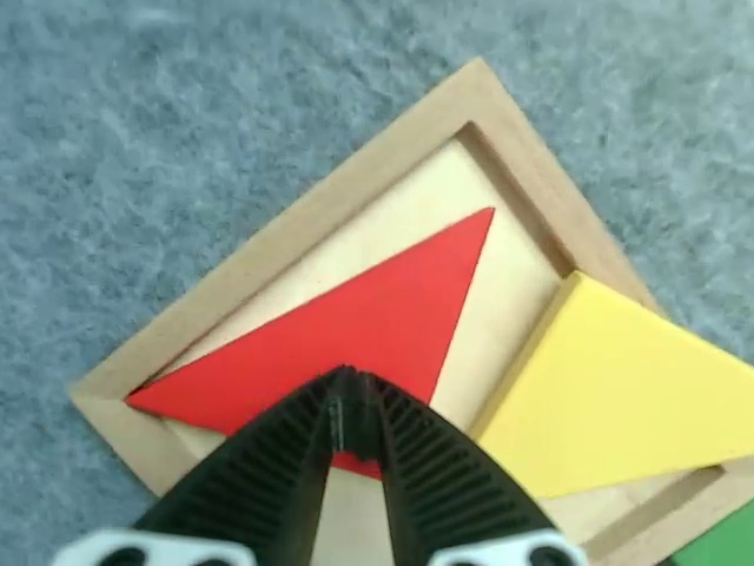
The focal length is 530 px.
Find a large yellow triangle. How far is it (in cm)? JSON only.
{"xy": [613, 390], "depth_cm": 12.1}
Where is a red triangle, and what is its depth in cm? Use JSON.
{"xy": [390, 308], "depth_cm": 12.5}
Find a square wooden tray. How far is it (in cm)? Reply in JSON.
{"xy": [308, 211], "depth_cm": 11.7}
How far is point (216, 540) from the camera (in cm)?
7.7
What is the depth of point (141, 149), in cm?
12.4
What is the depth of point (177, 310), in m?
0.120
